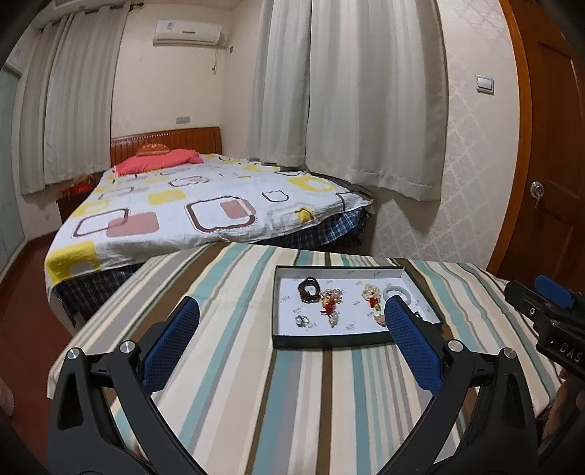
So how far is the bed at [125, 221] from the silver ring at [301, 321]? 66.8 cm.
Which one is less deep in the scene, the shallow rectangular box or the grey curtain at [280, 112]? The shallow rectangular box.
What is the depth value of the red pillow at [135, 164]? 164.0 cm.
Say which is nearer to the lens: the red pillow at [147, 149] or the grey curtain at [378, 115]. The grey curtain.
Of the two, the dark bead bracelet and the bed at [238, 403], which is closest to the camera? The bed.
